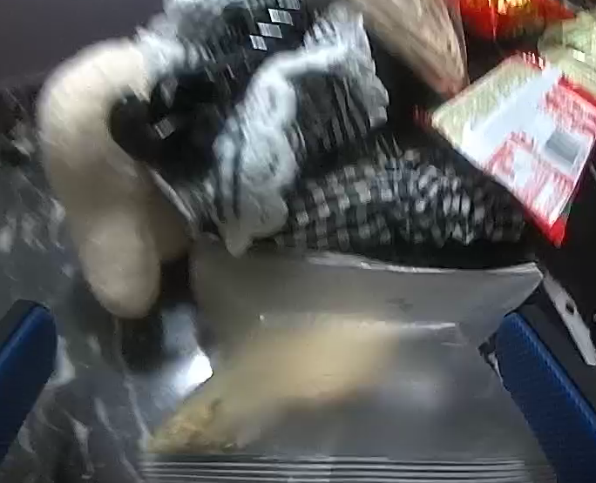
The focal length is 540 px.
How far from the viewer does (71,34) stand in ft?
0.58

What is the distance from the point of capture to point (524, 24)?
0.23 meters

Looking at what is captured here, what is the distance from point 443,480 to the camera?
0.13 metres

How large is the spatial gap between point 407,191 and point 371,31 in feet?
0.20

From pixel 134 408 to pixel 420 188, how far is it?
0.10 metres

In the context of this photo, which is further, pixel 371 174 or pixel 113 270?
pixel 371 174

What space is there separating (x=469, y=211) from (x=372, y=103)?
0.143 ft

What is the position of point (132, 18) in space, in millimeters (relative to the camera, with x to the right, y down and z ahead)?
(-63, -83, 183)

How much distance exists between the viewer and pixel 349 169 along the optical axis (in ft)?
0.50

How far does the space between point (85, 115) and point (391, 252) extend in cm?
9.5

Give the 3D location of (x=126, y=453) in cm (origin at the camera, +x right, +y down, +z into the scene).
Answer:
(-4.3, 5.7, 12.7)

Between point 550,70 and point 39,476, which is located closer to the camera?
point 39,476

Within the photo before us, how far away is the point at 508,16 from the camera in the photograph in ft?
0.73

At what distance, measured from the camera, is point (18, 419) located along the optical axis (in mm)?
89

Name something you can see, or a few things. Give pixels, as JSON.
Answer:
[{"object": "clear bag", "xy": [344, 398]}]

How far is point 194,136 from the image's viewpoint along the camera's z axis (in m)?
0.11

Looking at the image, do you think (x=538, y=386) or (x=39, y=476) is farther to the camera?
(x=39, y=476)

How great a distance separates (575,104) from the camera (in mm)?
210
